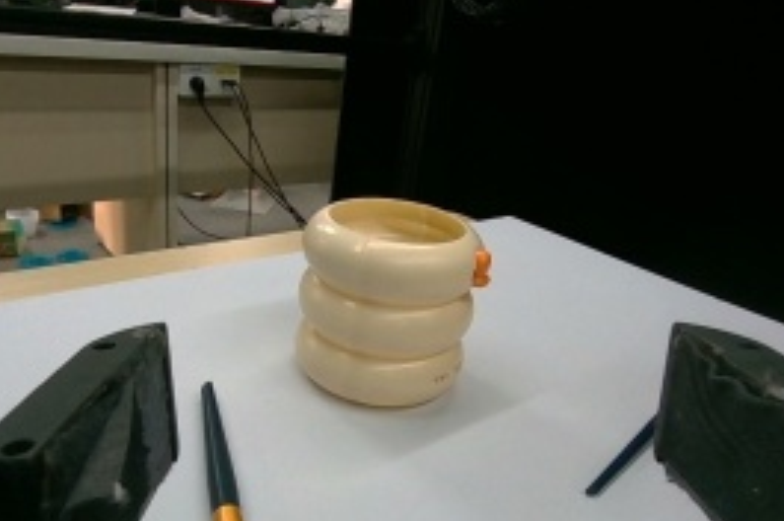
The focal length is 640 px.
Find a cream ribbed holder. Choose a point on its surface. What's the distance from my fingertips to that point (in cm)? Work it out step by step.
Where the fingertips would meet: pixel (421, 357), depth ~ 11.4 cm
Cream ribbed holder: pixel (400, 261), depth ~ 32.5 cm
Ahead = object depth - fingertip depth = 32.5 - 11.4 = 21.1 cm
Right of the fingertips ~ 0.8 cm
Down from the fingertips ~ -3.4 cm
Total distance = sqrt(ahead**2 + right**2 + down**2) = sqrt(21.1**2 + 0.8**2 + (-3.4)**2) = 21.4 cm
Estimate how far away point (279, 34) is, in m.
1.212
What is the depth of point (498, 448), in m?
0.349
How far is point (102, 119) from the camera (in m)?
1.559
